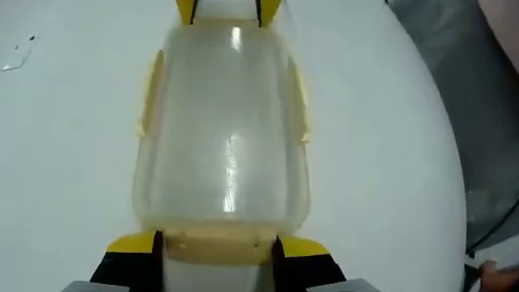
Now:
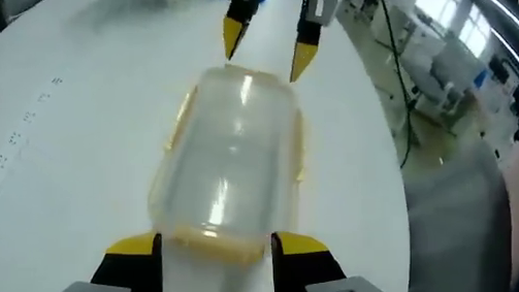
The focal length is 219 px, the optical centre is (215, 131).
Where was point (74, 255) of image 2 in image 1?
[124, 28]
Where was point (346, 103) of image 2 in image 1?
out of view
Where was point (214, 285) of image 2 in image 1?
[254, 18]
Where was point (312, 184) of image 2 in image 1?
out of view
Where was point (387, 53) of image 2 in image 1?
out of view
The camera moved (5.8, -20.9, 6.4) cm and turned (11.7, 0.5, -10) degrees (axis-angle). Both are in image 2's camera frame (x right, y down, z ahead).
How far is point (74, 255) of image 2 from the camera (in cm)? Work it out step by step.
Match in image 1: (124, 28)
Lens distortion: too large to triangulate
Estimated depth ≈ 16.0 cm
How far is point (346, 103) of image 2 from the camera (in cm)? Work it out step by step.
Match in image 1: out of view, so can't triangulate
Estimated depth ≈ 33.2 cm
